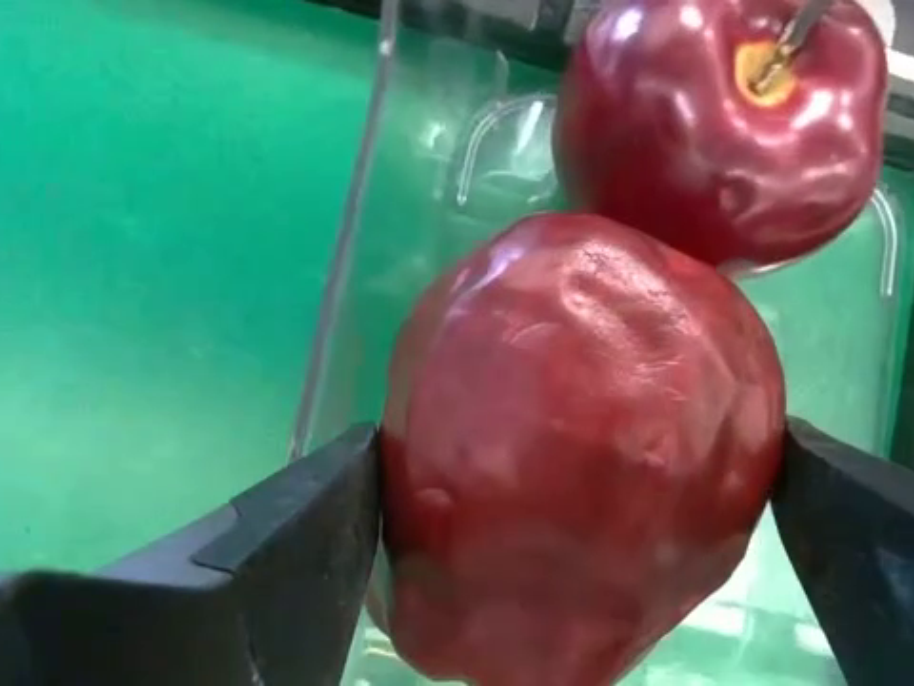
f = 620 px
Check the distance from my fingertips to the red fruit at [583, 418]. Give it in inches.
1.1 inches away.

